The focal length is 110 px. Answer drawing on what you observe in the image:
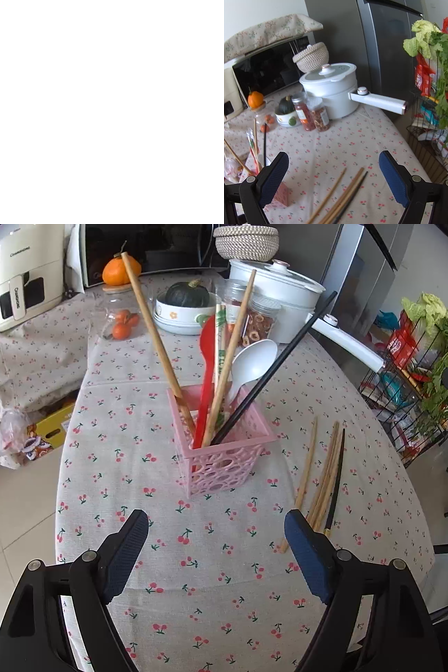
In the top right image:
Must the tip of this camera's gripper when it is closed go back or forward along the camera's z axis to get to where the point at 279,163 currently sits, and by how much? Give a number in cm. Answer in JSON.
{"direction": "back", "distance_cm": 3.7}

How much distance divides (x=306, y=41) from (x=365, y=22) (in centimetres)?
33.7

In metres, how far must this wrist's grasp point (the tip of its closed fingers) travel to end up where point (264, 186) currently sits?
0.080

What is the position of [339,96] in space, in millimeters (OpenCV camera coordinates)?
(12, -57, 460)

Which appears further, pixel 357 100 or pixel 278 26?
pixel 278 26

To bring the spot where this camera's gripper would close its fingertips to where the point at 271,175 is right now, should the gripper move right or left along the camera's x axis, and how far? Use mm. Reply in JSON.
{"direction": "left", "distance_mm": 47}

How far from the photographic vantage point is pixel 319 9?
674mm

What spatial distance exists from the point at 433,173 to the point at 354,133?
404mm

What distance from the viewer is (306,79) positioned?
483mm

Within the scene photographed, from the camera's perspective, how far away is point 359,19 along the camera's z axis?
1.663ft

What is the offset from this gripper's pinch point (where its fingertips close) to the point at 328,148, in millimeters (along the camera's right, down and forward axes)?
(-24, 79, 282)

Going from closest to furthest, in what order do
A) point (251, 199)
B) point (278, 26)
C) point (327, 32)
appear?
point (251, 199) < point (278, 26) < point (327, 32)

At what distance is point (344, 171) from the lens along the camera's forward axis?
0.324 meters

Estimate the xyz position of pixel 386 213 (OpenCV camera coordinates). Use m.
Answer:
(0.111, 0.218, 0.195)

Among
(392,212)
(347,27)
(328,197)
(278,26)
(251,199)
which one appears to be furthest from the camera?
(347,27)

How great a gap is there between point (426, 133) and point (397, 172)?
0.461 metres

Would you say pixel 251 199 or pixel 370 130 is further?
pixel 370 130

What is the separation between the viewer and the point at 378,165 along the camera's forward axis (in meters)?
0.313

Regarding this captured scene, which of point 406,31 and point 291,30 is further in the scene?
point 406,31

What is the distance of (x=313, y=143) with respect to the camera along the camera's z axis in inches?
17.29

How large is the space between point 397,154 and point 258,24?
2.649ft

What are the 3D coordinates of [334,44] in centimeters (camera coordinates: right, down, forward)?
(-0.9, -44.5, 76.5)

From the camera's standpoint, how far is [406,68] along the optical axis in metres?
0.753

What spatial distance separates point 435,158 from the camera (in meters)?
0.355

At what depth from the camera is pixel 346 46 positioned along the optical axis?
687 mm

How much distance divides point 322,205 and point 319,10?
40.99 inches

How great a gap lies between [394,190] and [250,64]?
716mm
